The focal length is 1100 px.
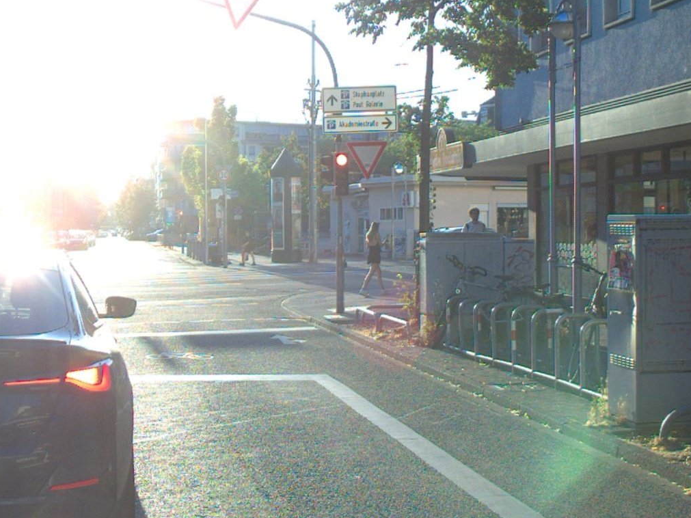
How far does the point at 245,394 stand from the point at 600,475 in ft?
14.7

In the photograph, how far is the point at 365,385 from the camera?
38.6 feet

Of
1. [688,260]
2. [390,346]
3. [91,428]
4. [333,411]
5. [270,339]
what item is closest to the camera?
[91,428]

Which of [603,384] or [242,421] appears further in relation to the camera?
[603,384]

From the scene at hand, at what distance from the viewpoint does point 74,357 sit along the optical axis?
184 inches

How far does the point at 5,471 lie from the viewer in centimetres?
445

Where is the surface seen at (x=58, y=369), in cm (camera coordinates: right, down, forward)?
(-121, 44, 462)

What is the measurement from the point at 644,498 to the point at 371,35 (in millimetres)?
10482

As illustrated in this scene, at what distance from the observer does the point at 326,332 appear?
18386mm

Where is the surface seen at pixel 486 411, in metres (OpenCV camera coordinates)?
(1.30, 1.33, 10.23)

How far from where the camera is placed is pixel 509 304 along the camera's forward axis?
504 inches

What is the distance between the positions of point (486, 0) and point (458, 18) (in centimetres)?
84

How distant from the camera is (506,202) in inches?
2363

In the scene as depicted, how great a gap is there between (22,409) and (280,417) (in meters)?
5.17

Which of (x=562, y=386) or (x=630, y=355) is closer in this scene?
(x=630, y=355)

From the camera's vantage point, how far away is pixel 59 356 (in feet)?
15.2

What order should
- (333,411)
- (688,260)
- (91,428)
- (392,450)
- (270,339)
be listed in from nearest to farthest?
(91,428)
(392,450)
(688,260)
(333,411)
(270,339)

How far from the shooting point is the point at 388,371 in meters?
13.0

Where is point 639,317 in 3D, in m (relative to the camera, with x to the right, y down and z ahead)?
(2.37, 0.45, 9.03)

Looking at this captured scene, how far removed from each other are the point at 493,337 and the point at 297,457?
782 centimetres

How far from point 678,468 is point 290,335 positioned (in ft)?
35.5

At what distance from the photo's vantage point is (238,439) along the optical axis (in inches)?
334
